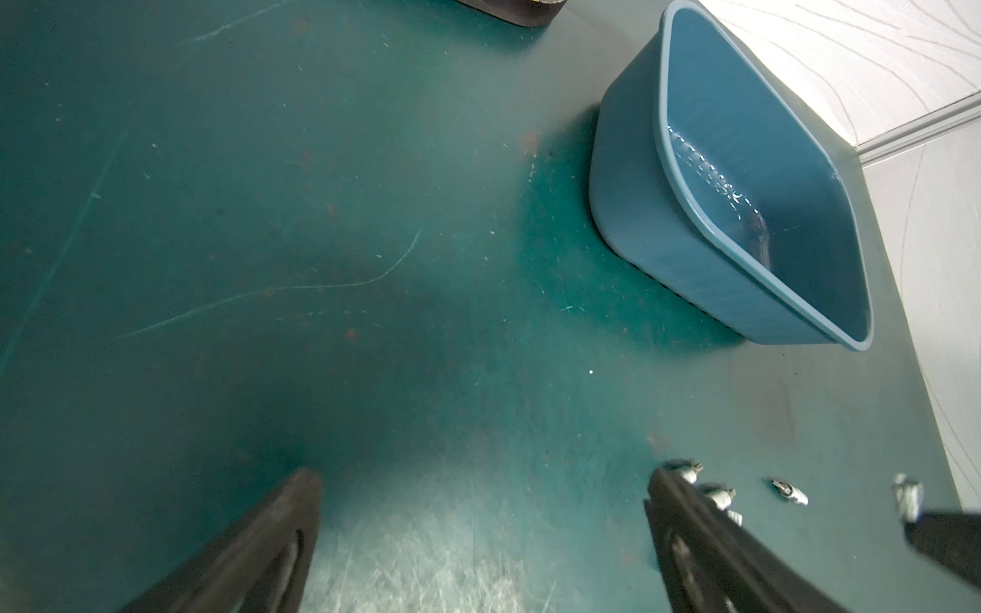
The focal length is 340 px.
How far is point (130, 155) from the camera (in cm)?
11.4
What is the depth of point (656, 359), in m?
0.222
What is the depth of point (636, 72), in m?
0.200
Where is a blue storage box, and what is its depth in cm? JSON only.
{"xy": [720, 203], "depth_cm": 29.7}
